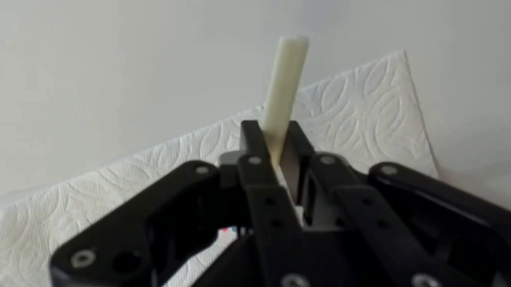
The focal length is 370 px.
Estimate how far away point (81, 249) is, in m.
0.086
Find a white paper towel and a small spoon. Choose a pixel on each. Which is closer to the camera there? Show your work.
White paper towel: pixel (359, 121), depth ≈ 22.5 cm
Small spoon: pixel (286, 81), depth ≈ 14.6 cm
Depths: 14.6 < 22.5
Closer: small spoon
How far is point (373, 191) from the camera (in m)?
0.102
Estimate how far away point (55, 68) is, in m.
0.209
